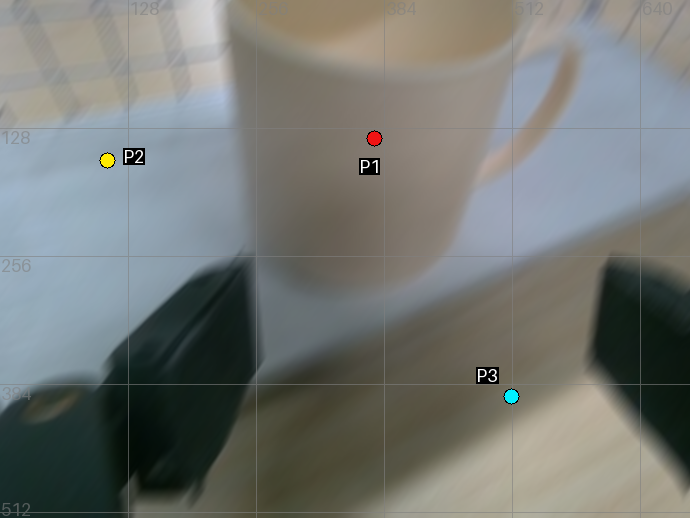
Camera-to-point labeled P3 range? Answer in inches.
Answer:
~7 in
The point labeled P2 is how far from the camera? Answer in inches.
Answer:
~8 in
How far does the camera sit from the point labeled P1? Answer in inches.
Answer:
~5 in
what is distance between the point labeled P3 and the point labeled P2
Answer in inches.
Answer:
~8 in
